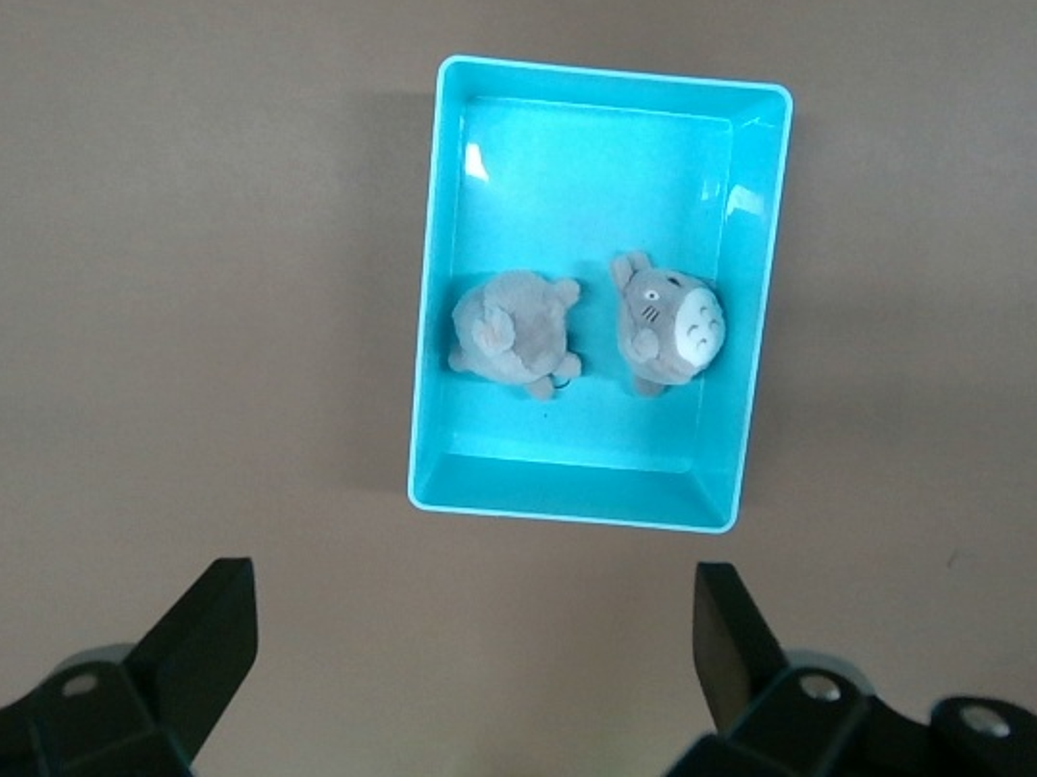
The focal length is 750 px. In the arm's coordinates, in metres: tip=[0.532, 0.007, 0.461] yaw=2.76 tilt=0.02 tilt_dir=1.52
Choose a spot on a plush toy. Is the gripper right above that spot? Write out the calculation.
Plush toy: at (508, 320)
Going straight down, the gripper lands at: (505, 352)
Offset right in the image ≈ 0.003 m
Offset up in the image ≈ 0.024 m
Image right, in the arm's axes = (cos(yaw), sin(yaw)) = (cos(2.76), sin(2.76)) = (-0.928, 0.372)
Image up, in the arm's axes = (-sin(yaw), cos(yaw)) = (-0.372, -0.928)
Move = offset right × image right + offset up × image up = 0.003 × (-0.928, 0.372) + 0.024 × (-0.372, -0.928) = (-0.012, -0.021) m
Target = tip + move = (0.532, 0.007) + (-0.012, -0.021) = (0.520, -0.014) m
Distance to move = √((-0.012)² + (-0.021)²) = 0.024 m
Lined up (within 0.02 m)? 0.024 ≥ 0.02, so no
